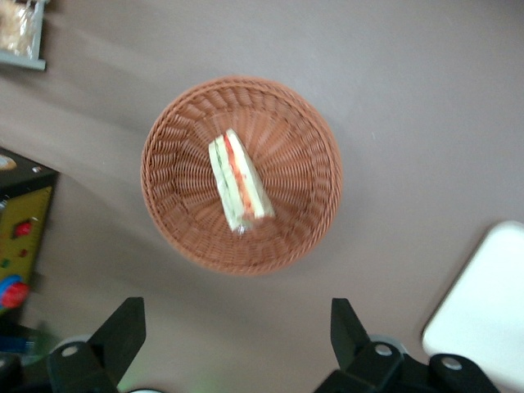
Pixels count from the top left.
are the fingers sitting to the right of the round reddish-brown wicker basket seen at (290, 143)? (yes/no) -> no
Work out the camera-relative left/right, up/down and forward/back move that takes the sandwich seen at (246, 204) to the spot where the round reddish-brown wicker basket seen at (290, 143) is. Use centimetres. -> 6 cm right, then 9 cm up, then 8 cm forward
